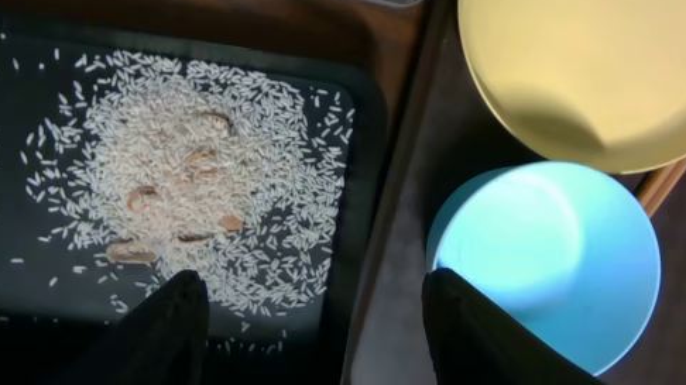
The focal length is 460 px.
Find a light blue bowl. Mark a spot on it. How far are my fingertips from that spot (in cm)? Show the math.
Where the fingertips would meet: at (306, 294), depth: about 9.5 cm
Light blue bowl: at (541, 231), depth: about 27.2 cm
Forward = object depth - fingertip depth = 27.2 - 9.5 = 17.7 cm
Right of the fingertips: about 13.8 cm
Down from the fingertips: about 2.6 cm
Distance = sqrt(forward^2 + right^2 + down^2) = sqrt(17.7^2 + 13.8^2 + 2.6^2) = 22.6 cm
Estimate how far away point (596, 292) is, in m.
0.259
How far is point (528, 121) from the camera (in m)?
0.266
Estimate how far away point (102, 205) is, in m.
0.256
